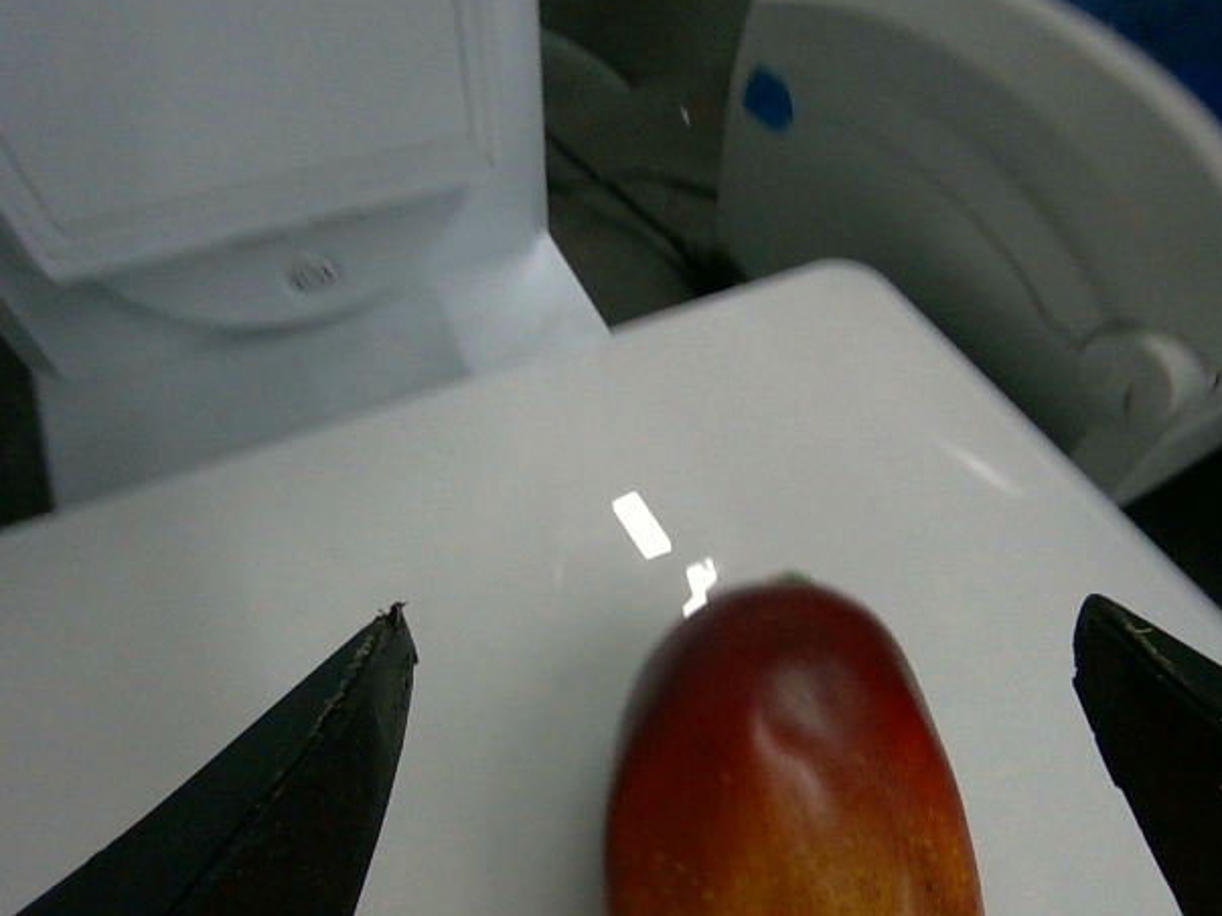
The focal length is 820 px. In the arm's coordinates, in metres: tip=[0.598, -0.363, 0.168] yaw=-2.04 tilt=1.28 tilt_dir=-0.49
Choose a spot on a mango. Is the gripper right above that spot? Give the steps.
Mango: pixel (795, 777)
Where the gripper would land: (704, 767)
Offset right in the picture ≈ 0.014 m
Offset up in the picture ≈ -0.002 m
Picture right, in the arm's axes = (cos(yaw), sin(yaw)) = (cos(-2.04), sin(-2.04)) = (-0.452, -0.892)
Picture up, in the arm's axes = (-sin(yaw), cos(yaw)) = (0.892, -0.452)
Move = offset right × picture right + offset up × picture up = 0.014 × (-0.452, -0.892) + (-0.002) × (0.892, -0.452) = (-0.008, -0.012) m
Target = tip + move = (0.598, -0.363) + (-0.008, -0.012) = (0.590, -0.375) m
Length of the move = √((-0.008)² + (-0.012)²) = 0.014 m
Lined up (within 0.02 m)? 0.014 < 0.02, so yes
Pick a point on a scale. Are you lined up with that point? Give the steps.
Scale: pixel (509, 515)
Where the gripper would land: (704, 767)
Offset right in the picture ≈ -0.046 m
Offset up in the picture ≈ 0.093 m
Picture right, in the arm's axes = (cos(yaw), sin(yaw)) = (cos(-2.04), sin(-2.04)) = (-0.452, -0.892)
Picture up, in the arm's axes = (-sin(yaw), cos(yaw)) = (0.892, -0.452)
Move = offset right × picture right + offset up × picture up = -0.046 × (-0.452, -0.892) + 0.093 × (0.892, -0.452) = (0.104, -0.001) m
Target = tip + move = (0.598, -0.363) + (0.104, -0.001) = (0.702, -0.364) m
Length of the move = √(0.104² + (-0.001)²) = 0.104 m
Lined up (within 0.02 m)? 0.104 ≥ 0.02, so no
